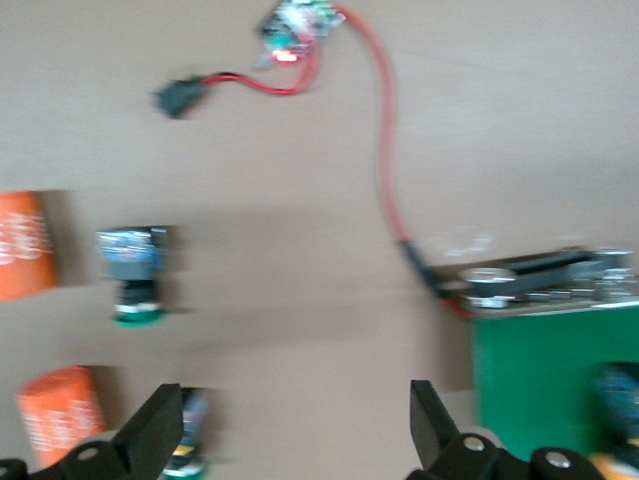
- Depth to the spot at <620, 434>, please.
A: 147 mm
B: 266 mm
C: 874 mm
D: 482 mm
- B
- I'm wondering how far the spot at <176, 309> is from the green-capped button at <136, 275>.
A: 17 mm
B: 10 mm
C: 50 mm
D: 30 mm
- C
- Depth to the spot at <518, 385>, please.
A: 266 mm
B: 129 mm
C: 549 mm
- A
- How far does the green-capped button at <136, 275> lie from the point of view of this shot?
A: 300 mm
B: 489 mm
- A
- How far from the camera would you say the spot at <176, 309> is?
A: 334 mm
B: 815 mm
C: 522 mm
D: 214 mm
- A
